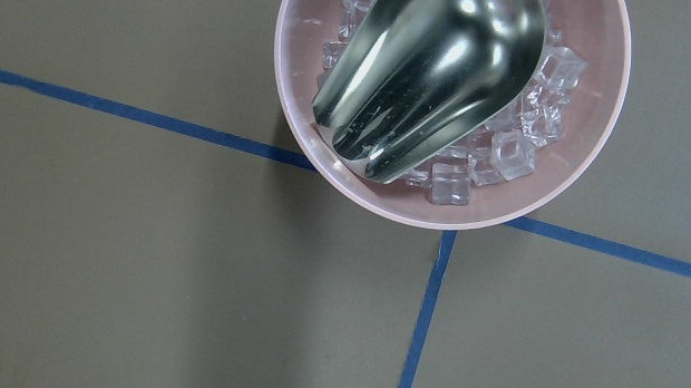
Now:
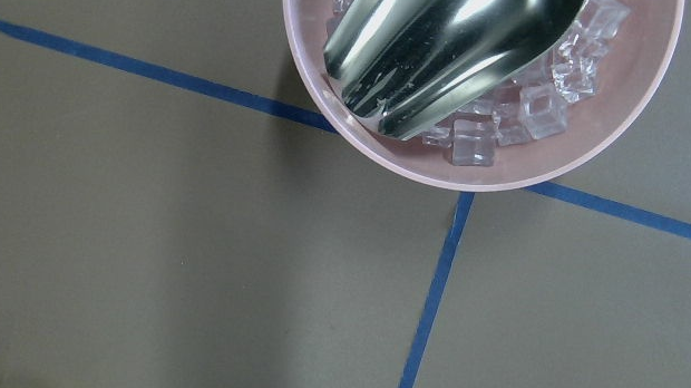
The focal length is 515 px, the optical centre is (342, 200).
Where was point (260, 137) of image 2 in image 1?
[259, 179]
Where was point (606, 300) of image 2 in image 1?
[585, 328]
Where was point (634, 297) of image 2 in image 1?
[611, 324]
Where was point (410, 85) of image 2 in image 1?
[392, 133]
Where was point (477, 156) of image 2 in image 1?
[455, 196]
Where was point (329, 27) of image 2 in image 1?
[319, 81]
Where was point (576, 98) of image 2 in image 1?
[544, 142]
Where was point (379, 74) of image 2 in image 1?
[363, 123]
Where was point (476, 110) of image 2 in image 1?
[454, 154]
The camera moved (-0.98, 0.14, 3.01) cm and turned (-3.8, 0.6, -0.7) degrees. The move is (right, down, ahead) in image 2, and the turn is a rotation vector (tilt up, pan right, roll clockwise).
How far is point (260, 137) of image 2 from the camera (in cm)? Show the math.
Same point in image 1: (259, 179)
Lens distortion: small
Corrected for the turn = (259, 179) rotated by (3.8, -0.6, 0.7) degrees = (254, 144)
Shift in y = 144 − 137 = 7 px, too small to triangulate
Depth ≈ 36.0 cm
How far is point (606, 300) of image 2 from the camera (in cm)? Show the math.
Same point in image 1: (585, 328)
Lens distortion: small
Corrected for the turn = (585, 328) rotated by (3.8, -0.6, 0.7) degrees = (574, 295)
Shift in x = 574 − 606 = -32 px
Pixels from centre = 574 − 342 = 232 px
Depth = (focal length × move right − pixels from centre × move ahead) / shift = (515 × (-0.98) − 232 × 3.01) / (-32) = (-504.7 − 698.32) / (-32) = -1203.02 / (-32) = 37.6 cm
